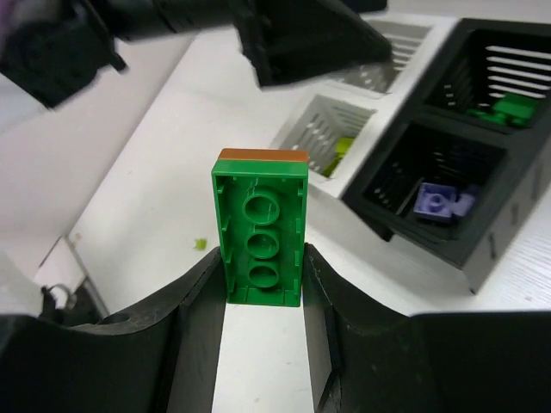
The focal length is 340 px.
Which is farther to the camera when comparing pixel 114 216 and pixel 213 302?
pixel 114 216

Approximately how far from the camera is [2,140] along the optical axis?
66.1 cm

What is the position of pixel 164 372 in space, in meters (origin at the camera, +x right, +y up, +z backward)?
(-0.022, -0.031, -0.064)

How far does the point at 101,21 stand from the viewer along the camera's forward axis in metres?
0.235

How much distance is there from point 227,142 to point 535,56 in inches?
17.67

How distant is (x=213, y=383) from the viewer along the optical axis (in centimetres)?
11.0

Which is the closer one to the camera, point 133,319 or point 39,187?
point 133,319

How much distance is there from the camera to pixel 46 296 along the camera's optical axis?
532 mm

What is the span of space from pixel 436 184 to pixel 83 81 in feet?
1.042

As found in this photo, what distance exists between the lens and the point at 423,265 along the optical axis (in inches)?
14.08

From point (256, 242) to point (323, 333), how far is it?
60 mm

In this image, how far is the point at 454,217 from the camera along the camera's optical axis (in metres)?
0.316

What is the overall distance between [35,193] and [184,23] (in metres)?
0.686

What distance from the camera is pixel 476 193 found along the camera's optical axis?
0.986 feet

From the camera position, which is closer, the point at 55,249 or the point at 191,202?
the point at 191,202

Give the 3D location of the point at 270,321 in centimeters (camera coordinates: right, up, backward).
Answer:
(-0.8, -14.3, -43.2)

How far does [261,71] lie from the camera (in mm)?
212

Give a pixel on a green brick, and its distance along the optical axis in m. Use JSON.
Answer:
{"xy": [261, 228], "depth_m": 0.127}
